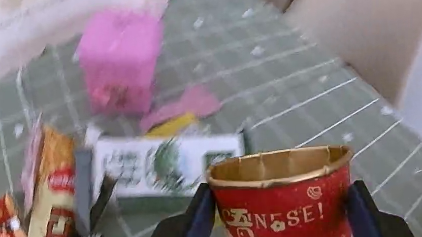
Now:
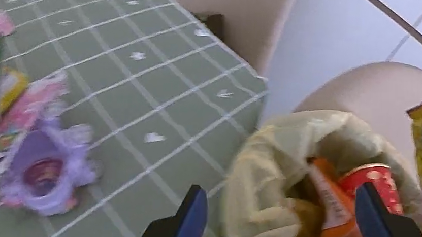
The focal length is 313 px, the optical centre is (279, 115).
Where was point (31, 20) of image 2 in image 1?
[234, 95]
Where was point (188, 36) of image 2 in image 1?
[378, 114]
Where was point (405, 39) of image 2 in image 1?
out of view
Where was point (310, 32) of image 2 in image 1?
out of view
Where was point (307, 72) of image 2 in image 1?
out of view
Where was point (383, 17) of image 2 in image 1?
out of view
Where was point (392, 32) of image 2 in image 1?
out of view
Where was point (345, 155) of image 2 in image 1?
out of view
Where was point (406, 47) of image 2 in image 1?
out of view
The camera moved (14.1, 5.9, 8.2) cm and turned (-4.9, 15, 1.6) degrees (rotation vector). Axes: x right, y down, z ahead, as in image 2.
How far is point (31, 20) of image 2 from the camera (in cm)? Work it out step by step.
Same point in image 1: (234, 95)
Lens distortion: too large to triangulate
Estimated depth: about 27.4 cm
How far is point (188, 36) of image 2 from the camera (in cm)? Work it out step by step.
Same point in image 1: (378, 114)
Lens distortion: too large to triangulate
Estimated depth: about 37.9 cm
